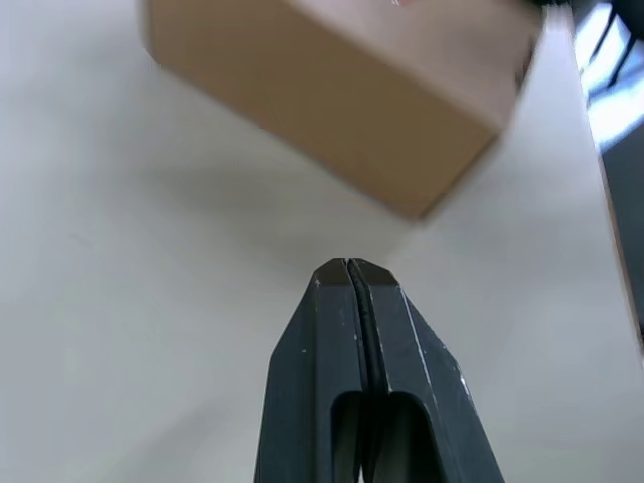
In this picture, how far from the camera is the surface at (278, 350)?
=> 6.6 centimetres
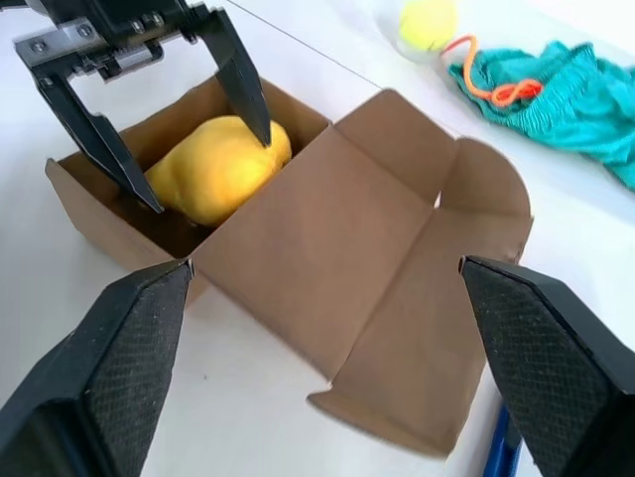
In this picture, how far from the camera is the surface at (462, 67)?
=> 42.1 centimetres
